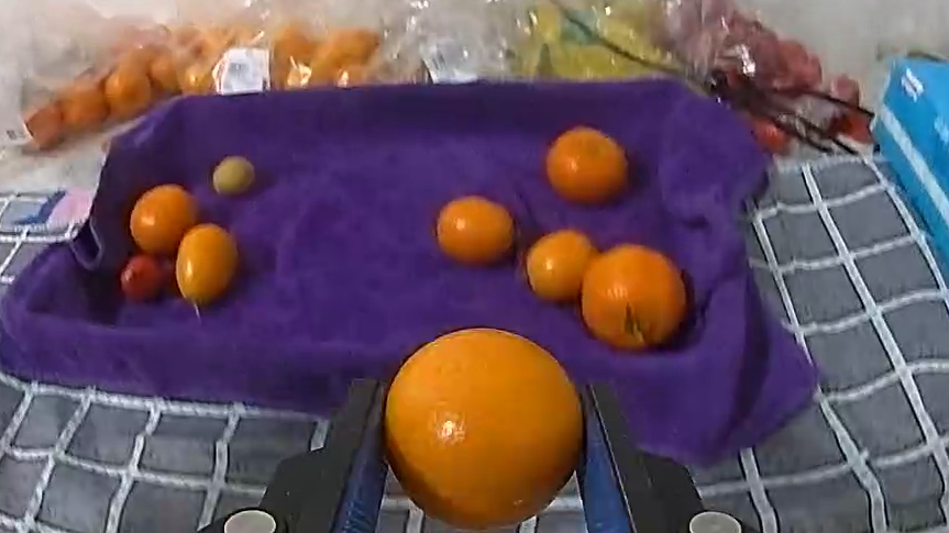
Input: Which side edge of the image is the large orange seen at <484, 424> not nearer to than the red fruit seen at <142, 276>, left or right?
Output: left
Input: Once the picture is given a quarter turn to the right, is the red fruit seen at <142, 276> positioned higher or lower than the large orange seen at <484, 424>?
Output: higher
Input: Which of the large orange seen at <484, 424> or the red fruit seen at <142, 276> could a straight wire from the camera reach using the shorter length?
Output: the large orange
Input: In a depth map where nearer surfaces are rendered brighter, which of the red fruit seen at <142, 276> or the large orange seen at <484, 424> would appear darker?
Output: the red fruit
